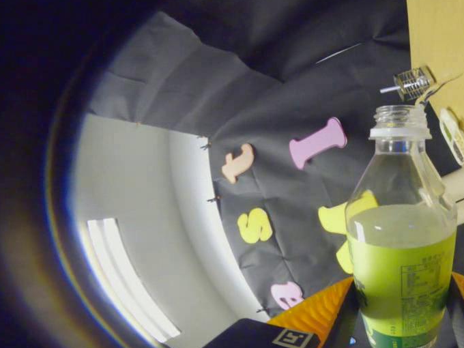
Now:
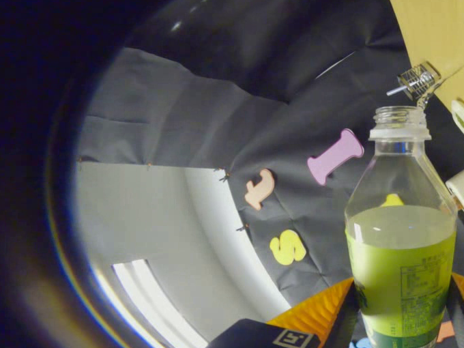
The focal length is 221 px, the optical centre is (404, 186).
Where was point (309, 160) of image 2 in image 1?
[291, 142]
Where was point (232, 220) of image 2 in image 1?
[205, 190]
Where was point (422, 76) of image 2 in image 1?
[418, 80]
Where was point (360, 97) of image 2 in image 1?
[354, 89]
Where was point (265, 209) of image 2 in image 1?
[239, 183]
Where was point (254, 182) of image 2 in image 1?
[234, 155]
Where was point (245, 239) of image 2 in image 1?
[214, 211]
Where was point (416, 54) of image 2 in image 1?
[418, 57]
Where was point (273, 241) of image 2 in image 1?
[242, 217]
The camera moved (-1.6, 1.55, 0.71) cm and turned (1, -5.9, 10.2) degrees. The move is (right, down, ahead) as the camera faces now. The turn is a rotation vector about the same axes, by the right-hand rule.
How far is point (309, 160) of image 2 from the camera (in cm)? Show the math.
Same point in image 1: (291, 142)
Lens distortion: too large to triangulate
Depth by eye ≈ 93.4 cm
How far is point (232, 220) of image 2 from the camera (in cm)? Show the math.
Same point in image 1: (205, 190)
Lens distortion: too large to triangulate
Depth by eye ≈ 110.1 cm
